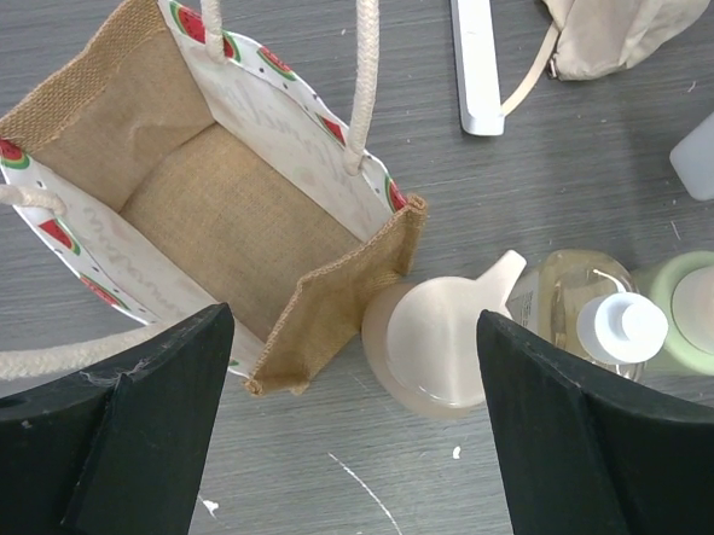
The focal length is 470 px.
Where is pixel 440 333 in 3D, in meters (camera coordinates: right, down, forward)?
(0.030, 0.024, 0.170)

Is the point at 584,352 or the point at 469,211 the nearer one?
the point at 584,352

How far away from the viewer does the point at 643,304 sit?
0.634 feet

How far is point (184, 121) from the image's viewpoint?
0.379 metres

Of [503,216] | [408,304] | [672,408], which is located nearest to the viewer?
[672,408]

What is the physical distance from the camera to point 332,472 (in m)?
0.356

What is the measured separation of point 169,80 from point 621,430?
0.353 m

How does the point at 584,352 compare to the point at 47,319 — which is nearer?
the point at 584,352

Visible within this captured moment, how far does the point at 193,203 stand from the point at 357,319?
0.556 ft

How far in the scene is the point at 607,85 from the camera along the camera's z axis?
0.415 meters

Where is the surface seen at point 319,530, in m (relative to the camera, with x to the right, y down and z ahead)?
(-0.028, 0.194, 0.348)

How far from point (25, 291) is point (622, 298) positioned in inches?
16.97

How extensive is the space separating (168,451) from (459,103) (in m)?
0.378

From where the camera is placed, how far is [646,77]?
41.6 cm

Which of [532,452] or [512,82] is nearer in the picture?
[532,452]

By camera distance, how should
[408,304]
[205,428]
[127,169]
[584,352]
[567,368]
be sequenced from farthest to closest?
[127,169], [584,352], [408,304], [205,428], [567,368]

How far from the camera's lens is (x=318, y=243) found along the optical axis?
391 mm

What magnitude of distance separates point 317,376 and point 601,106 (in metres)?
0.336

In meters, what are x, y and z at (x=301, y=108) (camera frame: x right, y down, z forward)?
(-0.033, -0.096, 0.284)

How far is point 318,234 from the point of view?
1.288 feet

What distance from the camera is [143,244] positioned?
36.8cm

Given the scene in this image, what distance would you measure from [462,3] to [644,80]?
0.177m

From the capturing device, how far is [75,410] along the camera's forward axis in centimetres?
6.9
